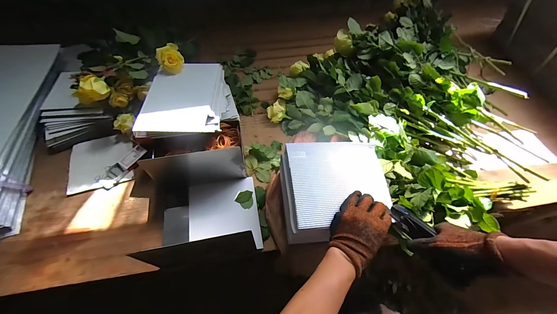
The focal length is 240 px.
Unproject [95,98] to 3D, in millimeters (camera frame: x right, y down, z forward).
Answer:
(-422, -134, 548)

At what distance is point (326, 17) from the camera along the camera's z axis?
1.12 m

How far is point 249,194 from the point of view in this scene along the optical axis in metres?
0.58

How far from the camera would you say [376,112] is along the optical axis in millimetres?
645

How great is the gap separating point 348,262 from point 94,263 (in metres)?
0.52

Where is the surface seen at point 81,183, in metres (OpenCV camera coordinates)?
(-0.484, 0.065, 0.585)

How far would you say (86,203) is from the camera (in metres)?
0.59

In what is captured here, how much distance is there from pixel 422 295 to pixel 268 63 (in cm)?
128.5

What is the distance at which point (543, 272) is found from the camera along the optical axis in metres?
0.28

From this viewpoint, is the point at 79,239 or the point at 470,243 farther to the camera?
the point at 79,239

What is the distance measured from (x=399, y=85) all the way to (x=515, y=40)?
23.23 inches

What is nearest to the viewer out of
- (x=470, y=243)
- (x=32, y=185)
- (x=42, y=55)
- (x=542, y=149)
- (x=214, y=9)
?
(x=470, y=243)

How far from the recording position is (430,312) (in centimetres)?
115.2

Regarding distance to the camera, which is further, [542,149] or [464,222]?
[542,149]

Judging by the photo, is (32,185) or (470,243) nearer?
(470,243)

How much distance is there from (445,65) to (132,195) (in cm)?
94.5

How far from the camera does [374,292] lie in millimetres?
1156

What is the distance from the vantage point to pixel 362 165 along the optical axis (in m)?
0.51

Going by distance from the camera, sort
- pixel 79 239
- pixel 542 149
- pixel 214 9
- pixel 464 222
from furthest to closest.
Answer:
pixel 214 9 → pixel 542 149 → pixel 79 239 → pixel 464 222

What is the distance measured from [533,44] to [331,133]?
2.580 ft

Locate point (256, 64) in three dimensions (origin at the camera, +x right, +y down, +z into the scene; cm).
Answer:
(-7.9, -32.9, 84.5)

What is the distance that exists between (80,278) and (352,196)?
0.58 m

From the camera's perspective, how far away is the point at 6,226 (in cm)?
53.2
